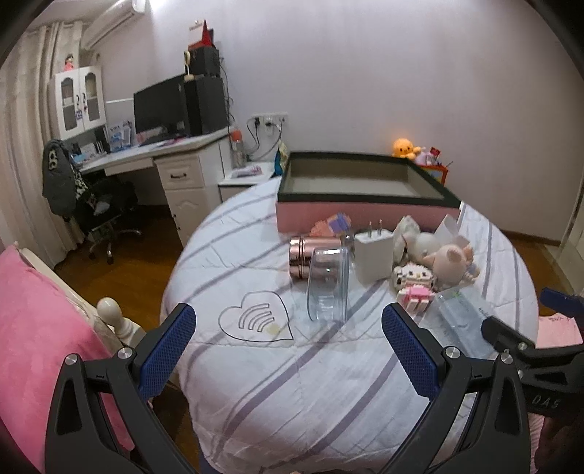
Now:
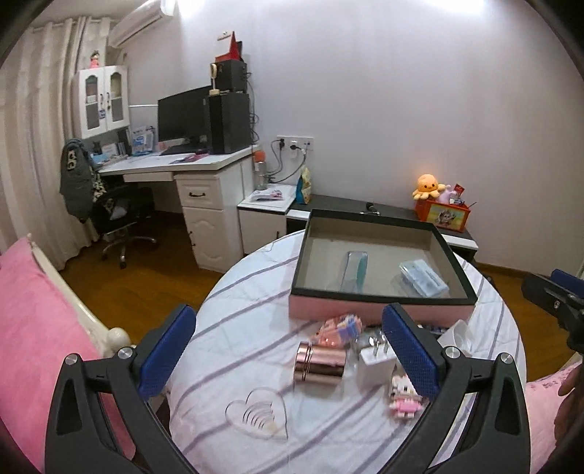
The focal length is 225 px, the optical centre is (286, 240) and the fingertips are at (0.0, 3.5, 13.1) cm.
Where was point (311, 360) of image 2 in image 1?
[305, 249]
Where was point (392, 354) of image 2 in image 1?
[387, 234]
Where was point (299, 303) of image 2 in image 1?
[287, 210]
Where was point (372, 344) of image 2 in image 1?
[364, 231]
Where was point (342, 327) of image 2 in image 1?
[332, 220]
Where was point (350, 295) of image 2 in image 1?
[337, 196]
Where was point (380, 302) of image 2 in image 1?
[367, 202]
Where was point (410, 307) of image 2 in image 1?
[395, 207]
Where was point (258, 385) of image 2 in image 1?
[253, 289]
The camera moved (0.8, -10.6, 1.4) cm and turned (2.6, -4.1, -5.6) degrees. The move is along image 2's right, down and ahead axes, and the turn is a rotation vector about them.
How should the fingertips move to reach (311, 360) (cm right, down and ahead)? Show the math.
Same point in image 1: (305, 249)
Lens distortion: too large to triangulate
Depth by eye ≈ 20.9 cm
Right of the camera ≈ 2.5 cm
Down from the camera ≈ 12.4 cm
From the fingertips = (right, down, depth) - fingertips = (2.5, 12.4, 20.9) - (0.0, 3.5, 13.1) = (2.5, 8.9, 7.8) cm
If I closed now, would that point be between the fingertips? no
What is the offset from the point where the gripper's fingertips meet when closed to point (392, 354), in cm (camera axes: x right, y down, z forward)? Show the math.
Same point in image 1: (387, 234)
Lens distortion: too large to triangulate
Depth by eye ≈ 19.9 cm
Right of the camera ≈ 11.3 cm
Down from the camera ≈ 12.2 cm
From the fingertips = (right, down, depth) - fingertips = (11.3, 12.2, 19.9) - (0.0, 3.5, 13.1) = (11.3, 8.7, 6.8) cm
If I closed now, would that point be between the fingertips? no
